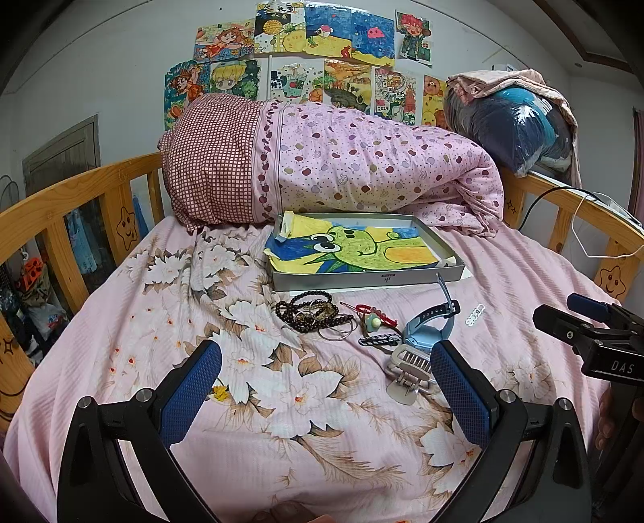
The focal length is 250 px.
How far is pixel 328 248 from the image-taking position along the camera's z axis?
0.497 metres

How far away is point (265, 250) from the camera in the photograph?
15.21 inches

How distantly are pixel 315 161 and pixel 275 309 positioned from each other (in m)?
0.353

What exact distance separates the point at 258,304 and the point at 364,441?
0.771 ft

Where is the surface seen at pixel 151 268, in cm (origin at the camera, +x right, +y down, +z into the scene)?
(-32.7, -0.5, 38.8)

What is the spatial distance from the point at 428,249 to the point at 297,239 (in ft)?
0.950

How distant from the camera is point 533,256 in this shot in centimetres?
45.1

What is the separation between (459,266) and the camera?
1.299 feet

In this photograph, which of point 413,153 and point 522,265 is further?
point 413,153

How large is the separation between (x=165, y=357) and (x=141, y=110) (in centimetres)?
130.4

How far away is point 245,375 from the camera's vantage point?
0.784ft

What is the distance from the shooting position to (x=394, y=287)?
0.396m

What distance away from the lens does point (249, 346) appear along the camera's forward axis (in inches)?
10.51

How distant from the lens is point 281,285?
0.372m

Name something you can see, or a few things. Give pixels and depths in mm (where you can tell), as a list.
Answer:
- blue watch [429, 328]: 293 mm
- white snap clip [475, 315]: 329 mm
- black-and-white hair clip [378, 340]: 288 mm
- shallow grey box [362, 278]: 379 mm
- red cord bracelet [370, 309]
- rolled pink quilt [342, 165]: 506 mm

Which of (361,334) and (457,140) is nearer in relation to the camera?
(361,334)

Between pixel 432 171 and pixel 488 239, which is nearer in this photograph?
pixel 432 171

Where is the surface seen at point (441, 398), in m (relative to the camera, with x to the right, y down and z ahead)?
(0.123, 0.132, 0.212)
